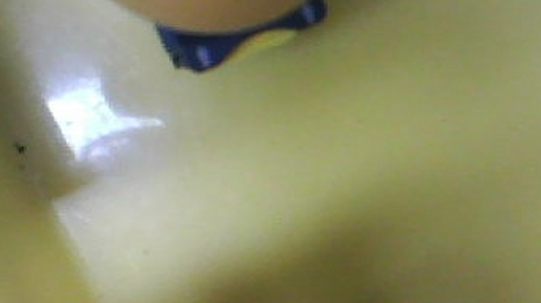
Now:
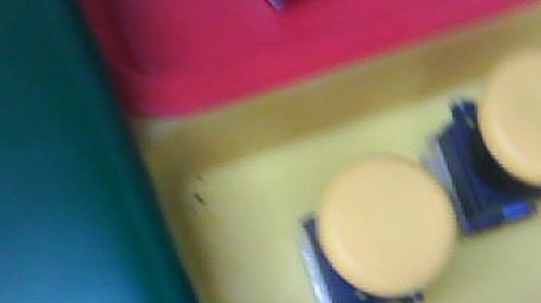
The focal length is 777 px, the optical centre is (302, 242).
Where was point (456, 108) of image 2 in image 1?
out of view
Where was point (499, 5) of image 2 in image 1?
out of view
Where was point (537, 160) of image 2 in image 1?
out of view
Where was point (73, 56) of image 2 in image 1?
out of view
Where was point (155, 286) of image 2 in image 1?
out of view
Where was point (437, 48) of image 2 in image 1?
out of view
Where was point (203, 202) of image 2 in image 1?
out of view
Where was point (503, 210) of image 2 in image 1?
out of view
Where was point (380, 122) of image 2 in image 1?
out of view
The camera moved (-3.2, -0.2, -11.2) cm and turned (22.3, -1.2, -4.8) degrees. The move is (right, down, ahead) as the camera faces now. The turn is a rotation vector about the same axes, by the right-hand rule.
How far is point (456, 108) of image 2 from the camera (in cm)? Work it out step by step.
In image 1: out of view, so can't triangulate
Estimated depth ≈ 26.0 cm
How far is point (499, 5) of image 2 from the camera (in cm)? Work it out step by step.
In image 1: out of view, so can't triangulate
Estimated depth ≈ 27.9 cm
